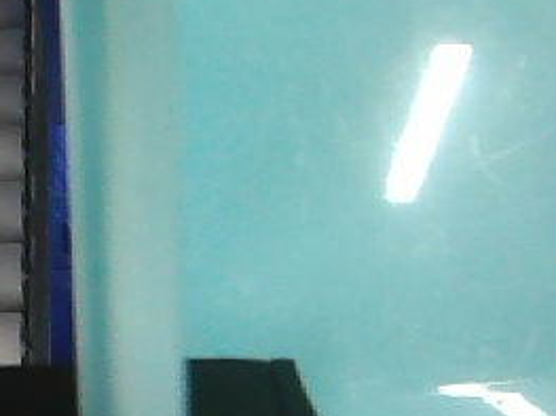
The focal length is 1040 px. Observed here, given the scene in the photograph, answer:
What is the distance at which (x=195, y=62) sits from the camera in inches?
8.57

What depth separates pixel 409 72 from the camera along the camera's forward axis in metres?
0.221

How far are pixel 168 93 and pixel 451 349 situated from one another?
0.189m

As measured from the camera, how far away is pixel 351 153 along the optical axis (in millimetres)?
230

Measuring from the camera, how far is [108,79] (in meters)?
0.074

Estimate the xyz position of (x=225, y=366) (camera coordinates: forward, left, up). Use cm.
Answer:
(10.3, 0.5, -1.5)

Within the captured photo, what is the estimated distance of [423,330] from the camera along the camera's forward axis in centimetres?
25.2

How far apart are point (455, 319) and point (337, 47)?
0.243 ft

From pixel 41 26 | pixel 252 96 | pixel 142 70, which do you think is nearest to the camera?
pixel 142 70

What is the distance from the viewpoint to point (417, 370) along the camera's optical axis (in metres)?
0.254

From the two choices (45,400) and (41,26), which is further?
(41,26)

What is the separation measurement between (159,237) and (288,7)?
0.463 ft

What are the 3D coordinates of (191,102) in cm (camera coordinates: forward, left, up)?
(22.4, 1.8, 2.3)

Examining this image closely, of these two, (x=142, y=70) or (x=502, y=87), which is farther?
(x=502, y=87)

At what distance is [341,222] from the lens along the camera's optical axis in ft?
0.782

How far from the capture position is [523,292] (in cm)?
24.5

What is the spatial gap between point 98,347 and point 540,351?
0.620 feet

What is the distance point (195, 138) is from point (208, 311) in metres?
0.046

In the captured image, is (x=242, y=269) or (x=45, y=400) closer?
(x=45, y=400)

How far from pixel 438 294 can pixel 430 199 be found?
0.079 ft

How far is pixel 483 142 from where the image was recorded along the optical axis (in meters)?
0.231

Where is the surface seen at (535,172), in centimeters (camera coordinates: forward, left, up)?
(23.5, -5.4, 0.8)

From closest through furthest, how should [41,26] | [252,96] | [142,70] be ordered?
[142,70], [252,96], [41,26]
